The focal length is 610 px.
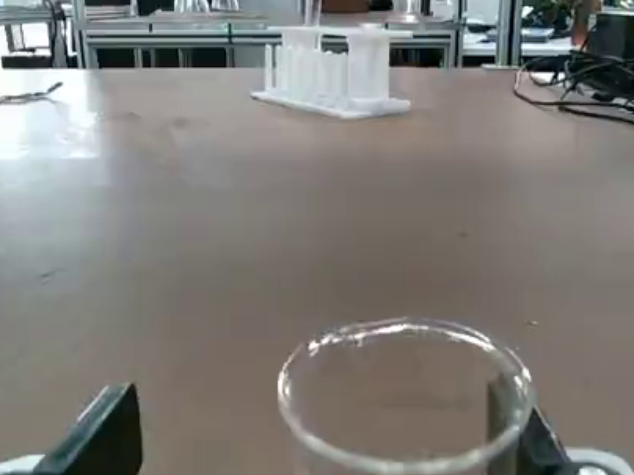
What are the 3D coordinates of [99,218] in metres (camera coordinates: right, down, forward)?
(-0.134, -0.012, 0.385)

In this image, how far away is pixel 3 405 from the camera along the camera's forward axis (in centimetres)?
21.1

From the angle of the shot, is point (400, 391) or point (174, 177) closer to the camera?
point (400, 391)

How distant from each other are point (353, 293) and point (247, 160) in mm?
266

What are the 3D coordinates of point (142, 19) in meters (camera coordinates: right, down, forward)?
(-0.578, -0.722, 1.991)

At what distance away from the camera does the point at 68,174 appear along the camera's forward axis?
0.482 m

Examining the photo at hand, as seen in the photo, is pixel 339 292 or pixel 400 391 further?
pixel 339 292

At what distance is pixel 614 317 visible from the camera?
10.01 inches

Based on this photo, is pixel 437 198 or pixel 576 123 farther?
pixel 576 123

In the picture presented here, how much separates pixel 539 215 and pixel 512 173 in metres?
0.102

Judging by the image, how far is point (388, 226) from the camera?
14.35 inches

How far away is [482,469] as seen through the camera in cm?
14.4

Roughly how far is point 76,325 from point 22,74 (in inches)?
38.95

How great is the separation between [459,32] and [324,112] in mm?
1224

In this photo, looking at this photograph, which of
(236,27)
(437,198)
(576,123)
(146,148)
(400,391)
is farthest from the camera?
(236,27)

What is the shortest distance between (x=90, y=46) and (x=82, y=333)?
5.847 feet

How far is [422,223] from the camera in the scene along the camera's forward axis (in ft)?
1.202

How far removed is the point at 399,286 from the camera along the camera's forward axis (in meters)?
0.288

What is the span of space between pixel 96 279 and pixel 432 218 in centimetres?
19.5

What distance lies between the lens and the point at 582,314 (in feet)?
0.846

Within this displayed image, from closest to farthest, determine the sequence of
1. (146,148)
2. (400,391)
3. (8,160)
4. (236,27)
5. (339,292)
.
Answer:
(400,391) → (339,292) → (8,160) → (146,148) → (236,27)

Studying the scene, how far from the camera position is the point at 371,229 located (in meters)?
0.359

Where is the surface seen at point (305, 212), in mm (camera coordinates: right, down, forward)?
(-7, -16, 389)
